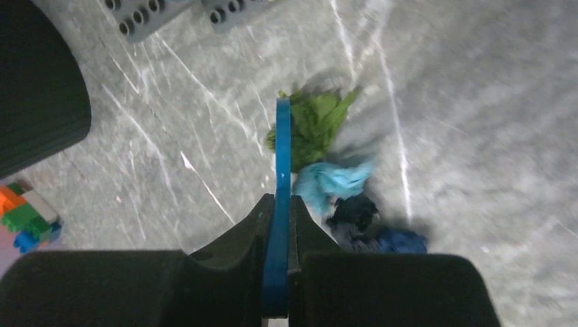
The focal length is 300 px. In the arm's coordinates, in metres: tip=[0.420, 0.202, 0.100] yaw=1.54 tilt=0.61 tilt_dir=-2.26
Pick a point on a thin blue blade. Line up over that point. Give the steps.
Thin blue blade: pixel (273, 304)
Spot straight below the gripper: (342, 137)
Error right in the image ≈ 0.031 m (measured parallel to the ground, though from here the point appears left of the landing spot)
Error up in the image ≈ 0.009 m (measured parallel to the ground, though from here the point appears below the landing spot)
Image right, in the arm's axes = (cos(yaw), sin(yaw)) = (cos(1.54), sin(1.54)) = (0.031, 1.000)
Image up, in the arm's axes = (-sin(yaw), cos(yaw)) = (-1.000, 0.031)
Move = error right × image right + error up × image up = 0.031 × (0.031, 1.000) + 0.009 × (-1.000, 0.031) = (-0.008, 0.031) m
New position = tip + move = (0.420, 0.202) + (-0.008, 0.031) = (0.412, 0.233) m
Distance to move = √((-0.008)² + 0.031²) = 0.032 m
Already lined up (within 0.02 m)? 0.032 ≥ 0.02, so no
